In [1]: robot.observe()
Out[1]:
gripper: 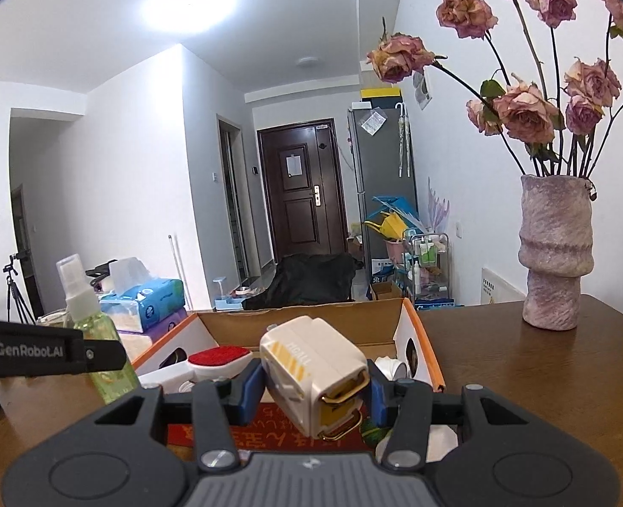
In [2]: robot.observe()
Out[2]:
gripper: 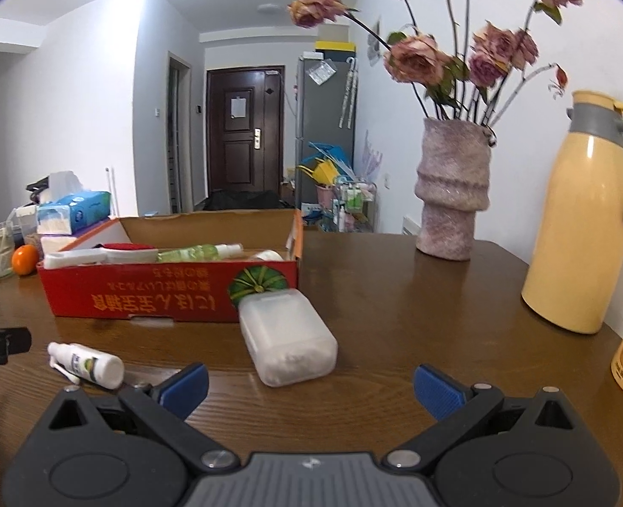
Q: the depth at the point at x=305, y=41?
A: 3971 mm
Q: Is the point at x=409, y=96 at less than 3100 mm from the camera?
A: yes
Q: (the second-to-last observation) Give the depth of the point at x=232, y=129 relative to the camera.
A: 3887 mm
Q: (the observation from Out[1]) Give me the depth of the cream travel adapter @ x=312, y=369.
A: 113 mm
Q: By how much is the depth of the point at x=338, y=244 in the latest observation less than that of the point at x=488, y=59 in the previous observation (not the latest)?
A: 362 mm
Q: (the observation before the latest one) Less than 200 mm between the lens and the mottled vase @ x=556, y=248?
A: no
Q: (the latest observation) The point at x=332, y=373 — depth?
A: 255 mm
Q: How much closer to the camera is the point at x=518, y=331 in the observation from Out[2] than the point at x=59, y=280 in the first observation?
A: 2806 mm
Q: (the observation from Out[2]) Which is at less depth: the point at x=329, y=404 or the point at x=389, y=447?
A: the point at x=389, y=447
